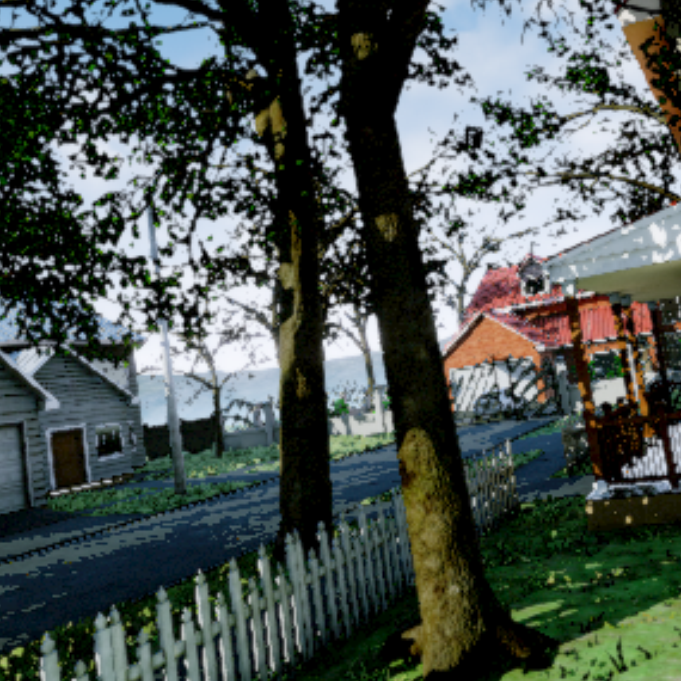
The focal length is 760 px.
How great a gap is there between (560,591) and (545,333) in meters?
40.3

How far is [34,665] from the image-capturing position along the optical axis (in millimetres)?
8793

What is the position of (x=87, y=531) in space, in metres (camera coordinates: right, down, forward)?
(-5.89, 4.59, 20.29)

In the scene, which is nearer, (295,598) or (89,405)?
(295,598)

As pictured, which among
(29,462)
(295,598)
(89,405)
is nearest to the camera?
(295,598)

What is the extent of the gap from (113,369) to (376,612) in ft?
105

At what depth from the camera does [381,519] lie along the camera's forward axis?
27.0ft

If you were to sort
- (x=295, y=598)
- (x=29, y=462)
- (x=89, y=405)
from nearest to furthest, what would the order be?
(x=295, y=598) → (x=29, y=462) → (x=89, y=405)

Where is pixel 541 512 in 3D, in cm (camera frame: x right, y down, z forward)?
(312, 260, 1139)

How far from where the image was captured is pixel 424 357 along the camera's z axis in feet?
18.5

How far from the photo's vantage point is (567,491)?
1276 cm

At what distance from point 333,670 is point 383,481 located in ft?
44.9

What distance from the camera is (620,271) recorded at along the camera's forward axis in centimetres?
923

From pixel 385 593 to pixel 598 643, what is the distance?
9.43 ft

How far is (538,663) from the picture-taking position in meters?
5.44

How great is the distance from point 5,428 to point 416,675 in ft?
66.5

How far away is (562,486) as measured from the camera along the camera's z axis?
13406 millimetres

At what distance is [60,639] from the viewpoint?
9.71 m

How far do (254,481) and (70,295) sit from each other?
1068 cm

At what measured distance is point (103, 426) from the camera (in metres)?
33.0

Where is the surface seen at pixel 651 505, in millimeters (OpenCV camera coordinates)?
(3843, 2020, 8950)
